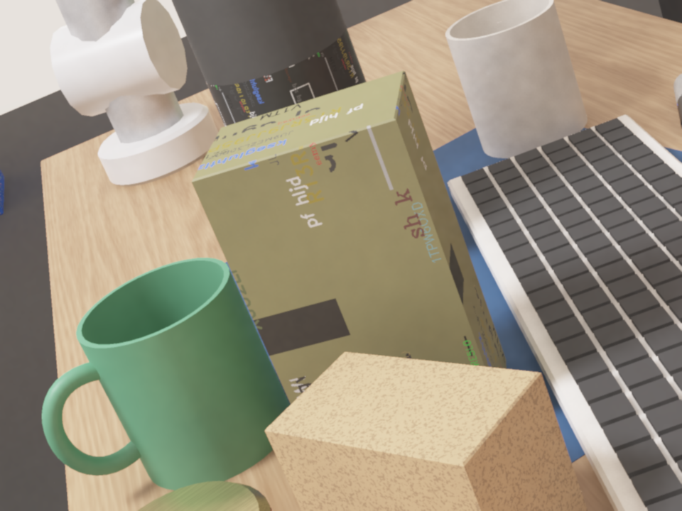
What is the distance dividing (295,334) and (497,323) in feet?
0.487

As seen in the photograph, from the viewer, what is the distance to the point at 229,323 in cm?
58.3

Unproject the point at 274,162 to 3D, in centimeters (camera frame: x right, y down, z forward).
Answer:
(-2.8, -3.9, 49.7)

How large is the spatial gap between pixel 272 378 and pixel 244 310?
0.041 meters

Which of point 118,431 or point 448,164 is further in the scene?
point 448,164

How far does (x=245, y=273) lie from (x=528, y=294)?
17.1 centimetres

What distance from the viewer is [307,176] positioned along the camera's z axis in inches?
19.60

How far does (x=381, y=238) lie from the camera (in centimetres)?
50.7

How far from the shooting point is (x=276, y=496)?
569 mm

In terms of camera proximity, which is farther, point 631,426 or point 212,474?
point 212,474

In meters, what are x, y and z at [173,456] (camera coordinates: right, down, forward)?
(-0.084, 0.101, 0.591)

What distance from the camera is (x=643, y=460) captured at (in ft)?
1.539

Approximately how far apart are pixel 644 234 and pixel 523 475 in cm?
24.0

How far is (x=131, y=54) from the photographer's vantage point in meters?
1.043

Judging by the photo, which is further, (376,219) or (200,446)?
(200,446)

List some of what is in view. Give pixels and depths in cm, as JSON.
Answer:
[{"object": "box", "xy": [345, 235], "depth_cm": 50.9}]

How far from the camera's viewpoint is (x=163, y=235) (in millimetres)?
948

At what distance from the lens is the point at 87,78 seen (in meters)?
1.059
